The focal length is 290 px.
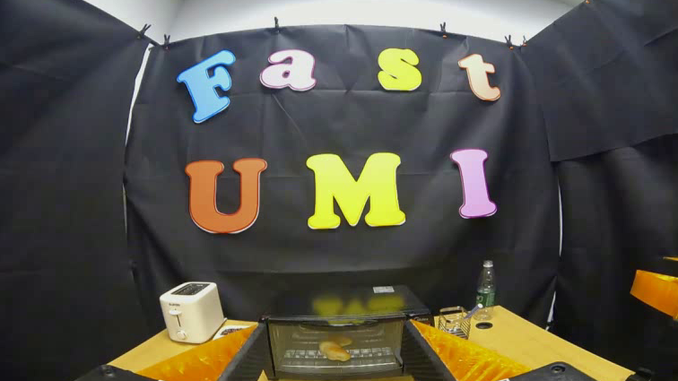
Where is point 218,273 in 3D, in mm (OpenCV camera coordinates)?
(-400, 310, 852)

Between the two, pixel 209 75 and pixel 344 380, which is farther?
pixel 209 75

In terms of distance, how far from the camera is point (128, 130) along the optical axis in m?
0.865

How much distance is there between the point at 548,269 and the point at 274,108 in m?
1.290

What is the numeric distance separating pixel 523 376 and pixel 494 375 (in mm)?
15

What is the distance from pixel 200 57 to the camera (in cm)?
95.2

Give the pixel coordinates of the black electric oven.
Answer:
(343, 302)

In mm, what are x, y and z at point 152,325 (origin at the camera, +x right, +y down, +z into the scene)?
(-698, 562, 788)

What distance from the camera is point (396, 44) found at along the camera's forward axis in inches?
40.86

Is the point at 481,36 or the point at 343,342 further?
the point at 481,36

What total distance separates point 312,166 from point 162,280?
70.2 centimetres

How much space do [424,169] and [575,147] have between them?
0.741 m

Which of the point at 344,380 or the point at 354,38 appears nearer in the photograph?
the point at 344,380

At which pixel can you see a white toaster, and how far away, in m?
[193, 310], 0.570 m

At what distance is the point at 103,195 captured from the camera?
0.736 m

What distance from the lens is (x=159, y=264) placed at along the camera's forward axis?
833 millimetres

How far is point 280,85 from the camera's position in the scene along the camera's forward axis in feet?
3.163

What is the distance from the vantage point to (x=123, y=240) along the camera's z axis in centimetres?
78.7

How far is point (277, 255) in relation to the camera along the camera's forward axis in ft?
2.898
